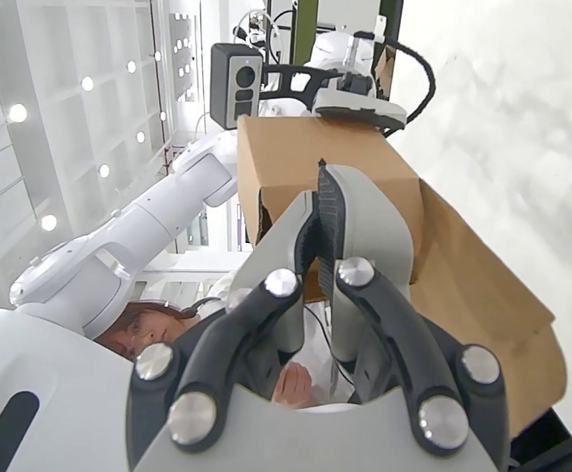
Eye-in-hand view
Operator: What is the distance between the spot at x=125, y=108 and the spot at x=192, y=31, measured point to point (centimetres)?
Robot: I'd say 199.2 centimetres.
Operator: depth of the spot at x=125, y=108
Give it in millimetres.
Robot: Close to 6122 millimetres.
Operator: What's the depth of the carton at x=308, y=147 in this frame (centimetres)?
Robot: That's 17.3 centimetres.
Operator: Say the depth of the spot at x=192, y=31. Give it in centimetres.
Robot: That's 623.8 centimetres.
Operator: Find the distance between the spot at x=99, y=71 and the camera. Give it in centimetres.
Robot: Roughly 544.2 centimetres.
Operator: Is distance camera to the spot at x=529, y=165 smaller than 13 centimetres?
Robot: No.
